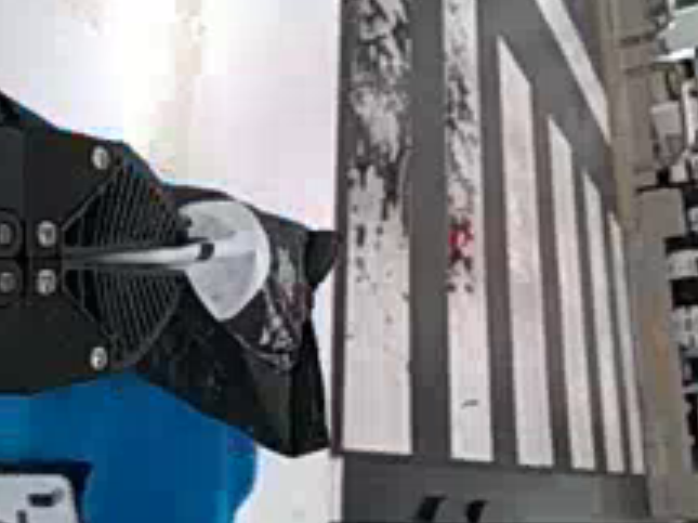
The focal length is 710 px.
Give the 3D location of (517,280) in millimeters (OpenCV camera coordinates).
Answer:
(831, 95, 3410)

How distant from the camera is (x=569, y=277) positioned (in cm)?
429.7

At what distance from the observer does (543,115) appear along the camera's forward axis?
433.9 cm

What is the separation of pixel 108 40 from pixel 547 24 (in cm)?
483.0

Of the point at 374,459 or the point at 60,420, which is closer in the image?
the point at 60,420

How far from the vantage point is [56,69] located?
351 millimetres

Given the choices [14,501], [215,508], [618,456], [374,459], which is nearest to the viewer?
[14,501]

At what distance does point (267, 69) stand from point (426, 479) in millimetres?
2019

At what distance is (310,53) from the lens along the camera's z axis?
564 mm

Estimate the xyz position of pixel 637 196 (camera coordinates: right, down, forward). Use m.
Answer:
(2.767, -0.624, 6.538)

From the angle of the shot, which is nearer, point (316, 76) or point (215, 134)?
point (215, 134)

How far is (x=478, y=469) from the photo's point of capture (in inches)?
105.99

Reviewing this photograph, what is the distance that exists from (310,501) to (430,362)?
200.5 cm

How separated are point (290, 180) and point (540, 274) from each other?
3418 mm

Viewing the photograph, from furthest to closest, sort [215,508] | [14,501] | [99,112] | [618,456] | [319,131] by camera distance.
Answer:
[618,456]
[319,131]
[99,112]
[215,508]
[14,501]

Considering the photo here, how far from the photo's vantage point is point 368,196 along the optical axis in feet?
7.362

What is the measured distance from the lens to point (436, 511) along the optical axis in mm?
2338

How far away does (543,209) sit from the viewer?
403.0 centimetres

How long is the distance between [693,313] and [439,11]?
5600 millimetres

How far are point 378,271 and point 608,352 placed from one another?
3.312 metres

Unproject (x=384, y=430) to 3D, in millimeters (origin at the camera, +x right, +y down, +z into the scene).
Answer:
(110, 507, 2122)

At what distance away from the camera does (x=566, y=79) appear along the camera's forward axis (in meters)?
5.019
